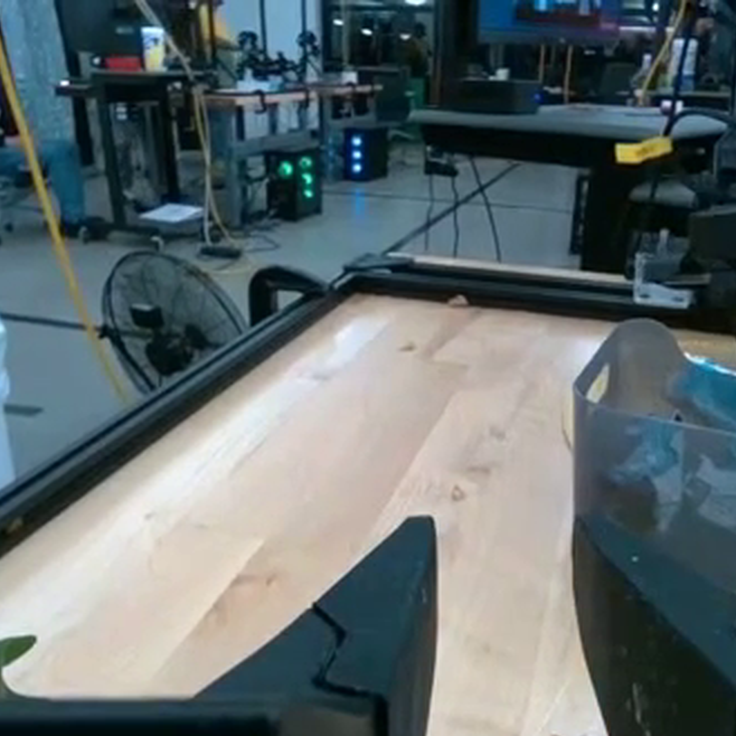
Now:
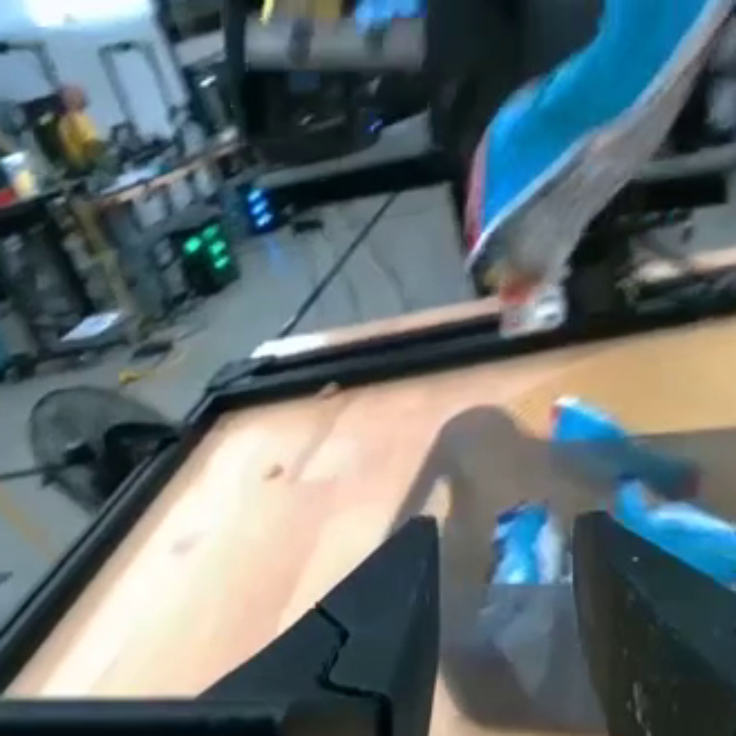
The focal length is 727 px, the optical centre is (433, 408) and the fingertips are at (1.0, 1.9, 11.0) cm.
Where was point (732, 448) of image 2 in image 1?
out of view
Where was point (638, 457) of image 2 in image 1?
out of view
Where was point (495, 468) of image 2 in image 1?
[640, 380]
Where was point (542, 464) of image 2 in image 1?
[674, 392]
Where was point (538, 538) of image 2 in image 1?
[673, 439]
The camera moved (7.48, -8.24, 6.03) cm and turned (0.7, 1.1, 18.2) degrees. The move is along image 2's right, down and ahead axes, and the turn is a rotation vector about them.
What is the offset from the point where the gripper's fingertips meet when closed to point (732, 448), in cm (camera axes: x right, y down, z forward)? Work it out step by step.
Same point in image 1: out of view, so can't triangulate
Depth by eye ≈ 34.0 cm
Right of the camera = (x − centre x) × depth ÷ focal length = (732 − 433) × 34.0 ÷ 727 = 14.0 cm
Down from the camera = (y − centre y) × depth ÷ focal length = (448 − 408) × 34.0 ÷ 727 = 1.9 cm
From the fingertips = (right, down, depth) − fingertips = (14.0, 1.9, 34.0) − (1.0, 1.9, 11.0) = (13.0, 0.0, 23.0) cm
Between the fingers? no
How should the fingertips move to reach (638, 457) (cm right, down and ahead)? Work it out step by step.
Same point in image 1: out of view, so can't triangulate
Depth by eye ≈ 35.3 cm
Right of the camera = (x − centre x) × depth ÷ focal length = (638 − 433) × 35.3 ÷ 727 = 10.0 cm
Down from the camera = (y − centre y) × depth ÷ focal length = (457 − 408) × 35.3 ÷ 727 = 2.4 cm
From the fingertips = (right, down, depth) − fingertips = (10.0, 2.4, 35.3) − (1.0, 1.9, 11.0) = (9.0, 0.5, 24.3) cm
Between the fingers? no
